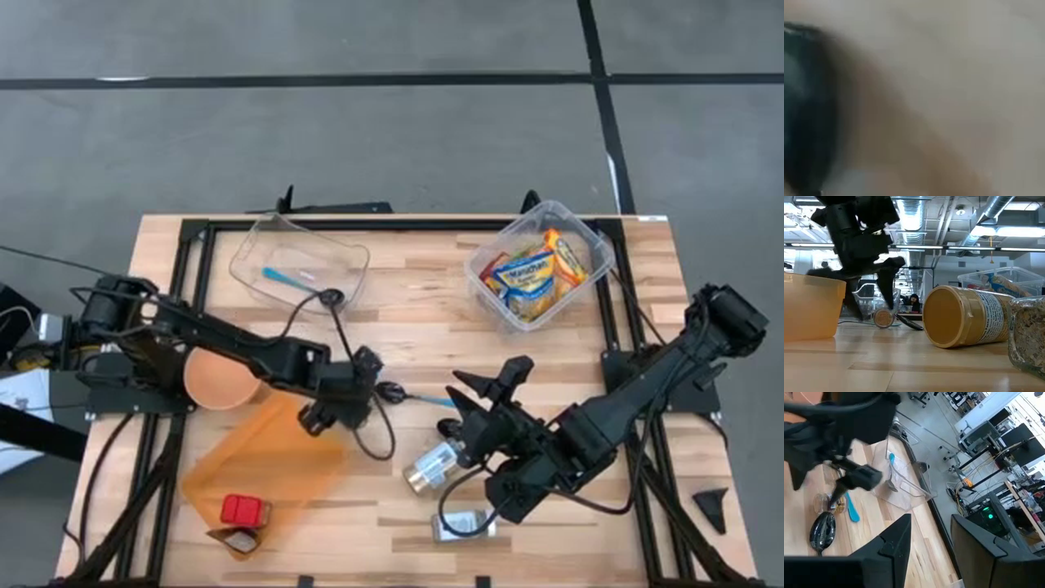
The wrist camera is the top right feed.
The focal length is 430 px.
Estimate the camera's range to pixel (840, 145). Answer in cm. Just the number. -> 14.7
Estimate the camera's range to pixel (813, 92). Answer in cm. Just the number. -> 14.3
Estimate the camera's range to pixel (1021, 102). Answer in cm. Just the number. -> 12.8
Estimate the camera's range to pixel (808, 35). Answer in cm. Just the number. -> 14.7
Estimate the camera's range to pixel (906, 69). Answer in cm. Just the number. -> 14.0
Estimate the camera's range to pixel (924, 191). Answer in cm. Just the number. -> 13.9
